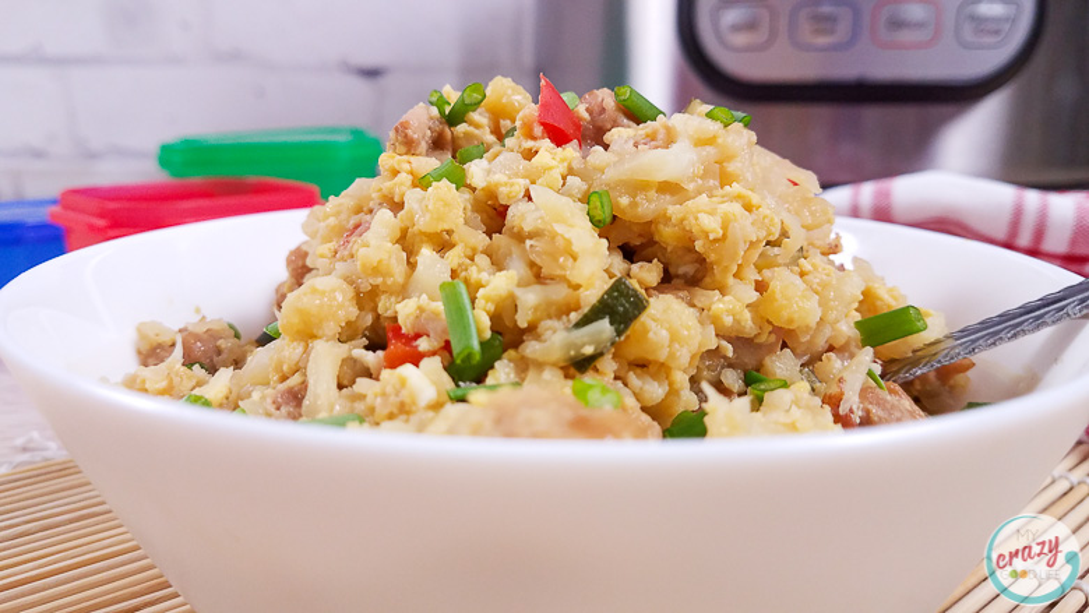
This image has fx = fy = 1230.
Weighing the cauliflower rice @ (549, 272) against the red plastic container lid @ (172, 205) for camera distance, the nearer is the cauliflower rice.
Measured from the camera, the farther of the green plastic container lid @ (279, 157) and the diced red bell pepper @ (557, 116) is the green plastic container lid.
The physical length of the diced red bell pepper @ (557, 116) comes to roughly 0.6 in.
